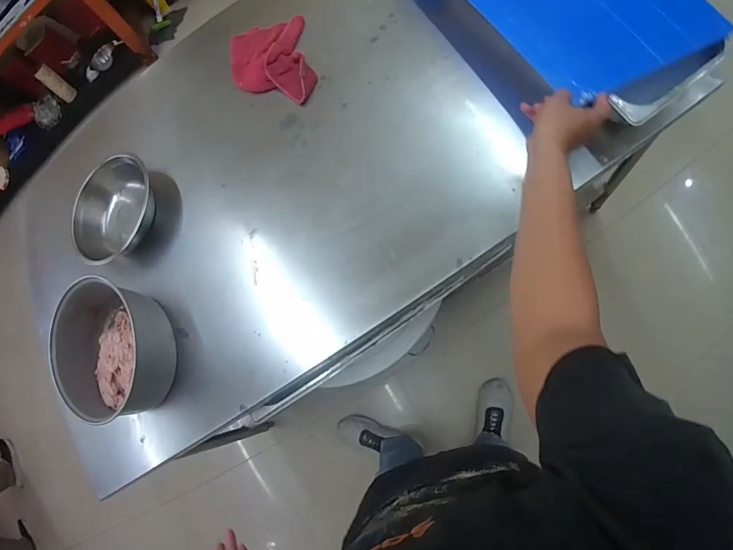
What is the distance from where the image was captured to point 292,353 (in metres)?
0.652

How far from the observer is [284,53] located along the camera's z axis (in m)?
0.748

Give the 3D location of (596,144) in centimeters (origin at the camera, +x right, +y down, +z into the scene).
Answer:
(35.3, -20.2, 58.9)

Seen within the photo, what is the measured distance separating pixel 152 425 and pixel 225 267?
0.325 metres

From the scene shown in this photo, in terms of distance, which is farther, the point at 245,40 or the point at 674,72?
the point at 245,40

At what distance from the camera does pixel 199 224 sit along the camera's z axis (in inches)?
29.46

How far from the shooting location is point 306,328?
65.8cm

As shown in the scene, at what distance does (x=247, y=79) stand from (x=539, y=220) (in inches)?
24.61

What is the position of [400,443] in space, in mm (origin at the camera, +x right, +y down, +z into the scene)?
(97, 521, 1276)

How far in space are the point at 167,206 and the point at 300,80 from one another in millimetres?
339

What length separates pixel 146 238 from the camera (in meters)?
0.781

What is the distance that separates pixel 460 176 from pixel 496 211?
0.258 feet

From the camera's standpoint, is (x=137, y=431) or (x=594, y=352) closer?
(x=594, y=352)

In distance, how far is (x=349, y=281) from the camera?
656mm

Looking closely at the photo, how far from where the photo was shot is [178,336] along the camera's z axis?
70.2 centimetres

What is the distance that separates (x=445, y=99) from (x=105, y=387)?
2.532ft

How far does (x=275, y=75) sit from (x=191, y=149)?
22.4cm

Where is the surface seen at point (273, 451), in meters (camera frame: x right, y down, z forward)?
(-0.367, 0.671, 1.547)

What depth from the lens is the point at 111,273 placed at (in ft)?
2.528

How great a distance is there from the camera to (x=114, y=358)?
66.3 centimetres

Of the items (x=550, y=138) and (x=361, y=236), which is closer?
(x=550, y=138)

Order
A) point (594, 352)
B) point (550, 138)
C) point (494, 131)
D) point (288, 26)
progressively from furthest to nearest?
point (288, 26) → point (494, 131) → point (550, 138) → point (594, 352)

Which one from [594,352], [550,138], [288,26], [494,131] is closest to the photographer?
[594,352]
